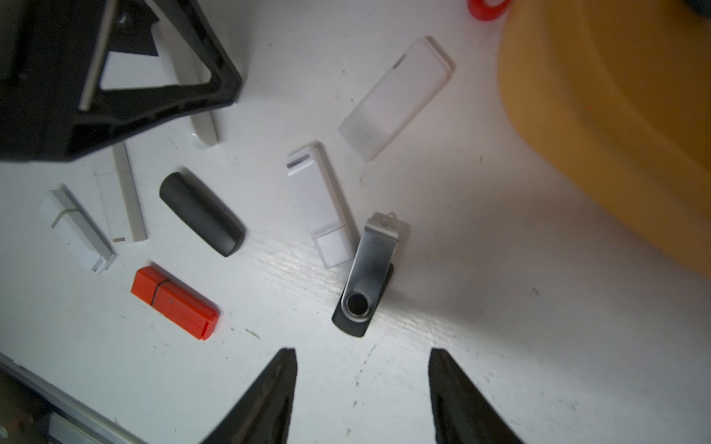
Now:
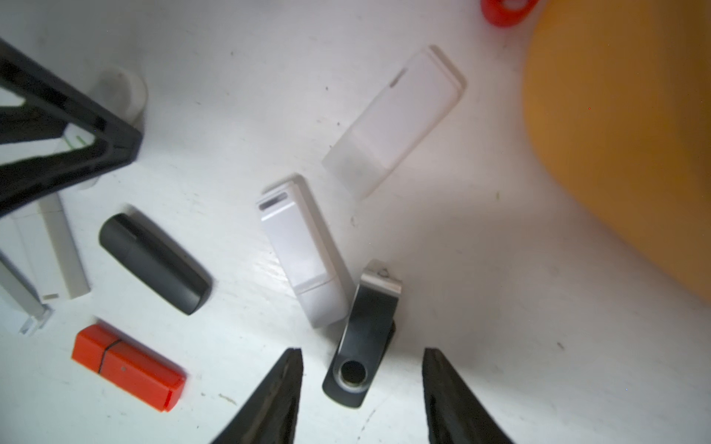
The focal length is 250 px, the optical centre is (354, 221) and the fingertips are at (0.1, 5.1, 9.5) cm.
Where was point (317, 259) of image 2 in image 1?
[331, 210]
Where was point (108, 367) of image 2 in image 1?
[159, 300]
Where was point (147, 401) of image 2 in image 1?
[188, 330]
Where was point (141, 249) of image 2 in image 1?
[192, 201]
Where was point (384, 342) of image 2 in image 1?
[384, 279]
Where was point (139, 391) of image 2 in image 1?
[182, 321]
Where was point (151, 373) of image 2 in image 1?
[192, 306]
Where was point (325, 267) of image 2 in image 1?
[338, 216]
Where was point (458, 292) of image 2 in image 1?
[446, 241]
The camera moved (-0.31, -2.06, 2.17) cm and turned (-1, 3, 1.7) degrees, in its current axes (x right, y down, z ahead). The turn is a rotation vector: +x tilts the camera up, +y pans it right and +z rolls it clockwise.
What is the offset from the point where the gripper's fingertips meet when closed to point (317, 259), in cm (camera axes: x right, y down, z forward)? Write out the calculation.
Same point in image 1: (331, 210)
Lens distortion: small
Corrected for the turn = (331, 210) rotated by (1, -3, -1.7) degrees = (317, 206)
Shift in y = 206 - 259 = -53 px
Pixels from centre = 206 - 221 = -15 px
Depth = (focal length * move down - pixels from centre * move ahead) / shift = (250 * (-2.06) - (-15) * 2.17) / (-53) = (-515 - (-32.55)) / (-53) = -482.45 / (-53) = 9.1 cm
Right of the camera = (x - centre x) * depth / focal length = (317 - 354) * 9.1 / 250 = -1.3 cm
Down from the camera = (y - centre y) * depth / focal length = (259 - 221) * 9.1 / 250 = 1.4 cm
Offset = (right, down, depth) - fingertips = (-1.3, 1.4, 9.1) - (0.1, 5.1, 9.5) = (-1.4, -3.7, -0.4) cm
Between the fingers? no
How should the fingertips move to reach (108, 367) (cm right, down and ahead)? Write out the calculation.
Same point in image 1: (159, 300)
Lens distortion: small
Corrected for the turn = (159, 300) rotated by (1, -3, -1.7) degrees = (141, 305)
Shift in y = 305 - 367 = -62 px
Pixels from centre = 305 - 221 = 84 px
Depth = (focal length * move down - pixels from centre * move ahead) / shift = (250 * (-2.06) - 84 * 2.17) / (-62) = (-515 - 182.28) / (-62) = -697.28 / (-62) = 11.2 cm
Right of the camera ~ -11.1 cm
Down from the camera ~ 6.1 cm
Offset = (right, down, depth) - fingertips = (-11.1, 6.1, 11.2) - (0.1, 5.1, 9.5) = (-11.2, 1.0, 1.7) cm
Between the fingers? no
